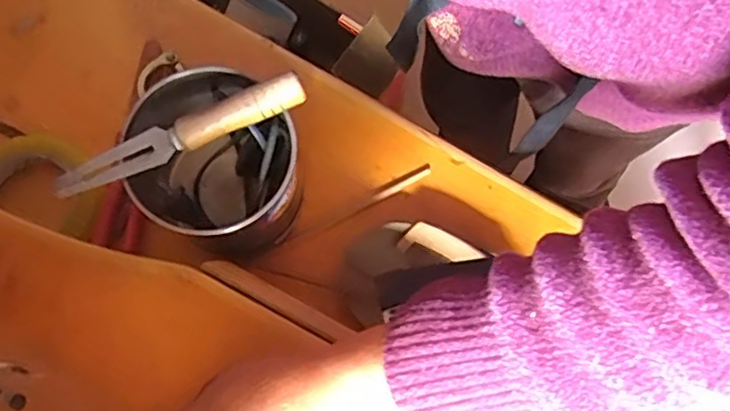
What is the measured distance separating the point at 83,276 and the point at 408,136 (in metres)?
0.286

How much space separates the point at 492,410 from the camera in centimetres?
27.6

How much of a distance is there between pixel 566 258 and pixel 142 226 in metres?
0.363

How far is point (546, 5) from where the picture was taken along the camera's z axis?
28.4 centimetres

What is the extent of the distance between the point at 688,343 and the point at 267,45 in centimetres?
44.9

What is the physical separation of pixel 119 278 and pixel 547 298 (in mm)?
280

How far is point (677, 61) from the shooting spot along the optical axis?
0.885 feet

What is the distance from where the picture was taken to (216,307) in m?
0.411

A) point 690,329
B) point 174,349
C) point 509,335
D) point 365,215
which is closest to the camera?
point 690,329

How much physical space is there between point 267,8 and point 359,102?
0.513 meters

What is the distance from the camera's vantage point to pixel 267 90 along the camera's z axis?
39.1 centimetres

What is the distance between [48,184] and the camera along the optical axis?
53.0cm

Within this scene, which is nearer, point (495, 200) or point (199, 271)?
point (199, 271)

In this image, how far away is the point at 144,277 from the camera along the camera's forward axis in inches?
16.40

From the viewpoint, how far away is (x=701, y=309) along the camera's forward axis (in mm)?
231

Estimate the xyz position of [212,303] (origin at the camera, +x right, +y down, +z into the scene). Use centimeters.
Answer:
(-9.8, 6.3, 41.1)

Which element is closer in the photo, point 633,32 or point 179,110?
point 633,32

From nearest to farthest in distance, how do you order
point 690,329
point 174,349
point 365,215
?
point 690,329 → point 174,349 → point 365,215

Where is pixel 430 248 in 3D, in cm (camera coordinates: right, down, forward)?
(5.2, 3.4, 50.4)

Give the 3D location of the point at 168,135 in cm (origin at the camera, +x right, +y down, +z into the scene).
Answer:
(-12.2, -4.4, 39.8)

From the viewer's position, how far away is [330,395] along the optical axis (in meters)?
0.306

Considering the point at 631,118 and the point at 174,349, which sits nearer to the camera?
the point at 174,349

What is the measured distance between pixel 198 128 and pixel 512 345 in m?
0.234
